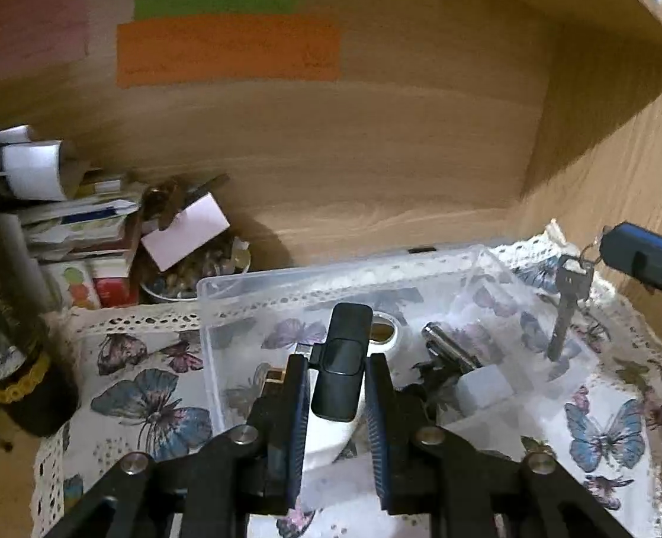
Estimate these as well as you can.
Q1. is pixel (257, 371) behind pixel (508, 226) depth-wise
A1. No

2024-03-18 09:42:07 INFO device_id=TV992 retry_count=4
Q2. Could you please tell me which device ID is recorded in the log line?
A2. The device ID recorded in the log line is TV992.

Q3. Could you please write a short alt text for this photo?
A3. A robot gripper holds a small dark object above a clear plastic bin on a butterfly-patterned cloth in a wooden nook.

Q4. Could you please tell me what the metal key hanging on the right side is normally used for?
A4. A key is normally used for locking and unlocking something, such as a door.

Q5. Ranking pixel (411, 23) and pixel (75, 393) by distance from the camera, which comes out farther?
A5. Pixel (411, 23).

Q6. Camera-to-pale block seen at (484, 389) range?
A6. Maybe 232 mm.

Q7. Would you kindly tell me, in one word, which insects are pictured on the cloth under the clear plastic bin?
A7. Butterflies

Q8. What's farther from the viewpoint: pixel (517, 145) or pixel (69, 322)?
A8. Looks like pixel (517, 145).

